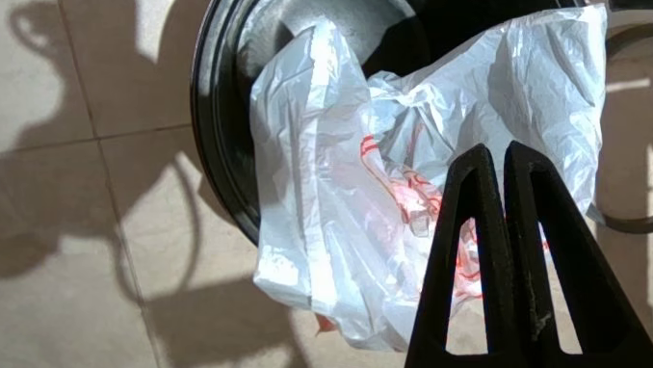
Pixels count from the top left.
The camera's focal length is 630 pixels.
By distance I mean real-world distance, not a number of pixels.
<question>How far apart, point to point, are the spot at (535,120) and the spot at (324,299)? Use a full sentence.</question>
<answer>A straight line from the spot at (535,120) to the spot at (324,299) would be 178 millimetres long.</answer>
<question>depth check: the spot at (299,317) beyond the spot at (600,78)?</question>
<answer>yes</answer>
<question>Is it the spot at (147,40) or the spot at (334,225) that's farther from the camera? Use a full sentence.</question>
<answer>Between the spot at (334,225) and the spot at (147,40), the one that lies farther from the camera is the spot at (147,40).</answer>
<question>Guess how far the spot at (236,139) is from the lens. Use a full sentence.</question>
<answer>In camera coordinates, the spot at (236,139) has a depth of 407 millimetres.</answer>
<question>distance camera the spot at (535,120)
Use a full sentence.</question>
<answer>The spot at (535,120) has a depth from the camera of 400 millimetres.</answer>
